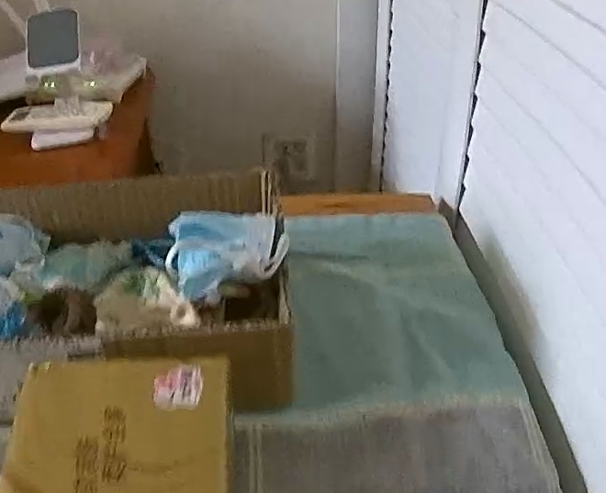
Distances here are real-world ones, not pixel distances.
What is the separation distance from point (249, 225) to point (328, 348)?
0.09 meters

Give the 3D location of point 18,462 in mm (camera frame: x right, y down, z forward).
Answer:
(-114, 85, 249)

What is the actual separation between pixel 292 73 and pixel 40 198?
674mm

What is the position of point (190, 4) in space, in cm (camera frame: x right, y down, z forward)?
(-15.4, -35.6, 94.9)

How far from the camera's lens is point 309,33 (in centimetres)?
99.4

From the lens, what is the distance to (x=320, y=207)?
0.52 m

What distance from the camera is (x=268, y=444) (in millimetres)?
332

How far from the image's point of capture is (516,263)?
43.0cm

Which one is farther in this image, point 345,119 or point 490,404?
point 345,119

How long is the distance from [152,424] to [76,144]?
562 mm

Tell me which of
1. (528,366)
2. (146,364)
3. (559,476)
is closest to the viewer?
(146,364)

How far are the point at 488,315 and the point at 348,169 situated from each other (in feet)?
2.29

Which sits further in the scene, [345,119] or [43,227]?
[345,119]

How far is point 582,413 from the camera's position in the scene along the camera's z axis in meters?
0.34

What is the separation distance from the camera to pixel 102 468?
0.25 metres

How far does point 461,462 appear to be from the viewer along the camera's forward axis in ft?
1.04

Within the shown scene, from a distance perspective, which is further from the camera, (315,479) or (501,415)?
(501,415)

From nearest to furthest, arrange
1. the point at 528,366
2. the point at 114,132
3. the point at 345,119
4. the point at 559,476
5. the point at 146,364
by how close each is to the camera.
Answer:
the point at 146,364 → the point at 559,476 → the point at 528,366 → the point at 114,132 → the point at 345,119

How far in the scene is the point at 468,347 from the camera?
39.0 cm

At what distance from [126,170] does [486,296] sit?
440 mm

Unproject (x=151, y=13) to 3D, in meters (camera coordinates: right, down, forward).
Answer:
(-0.211, -0.346, 0.949)

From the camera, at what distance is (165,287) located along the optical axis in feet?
1.25

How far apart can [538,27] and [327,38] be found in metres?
0.66
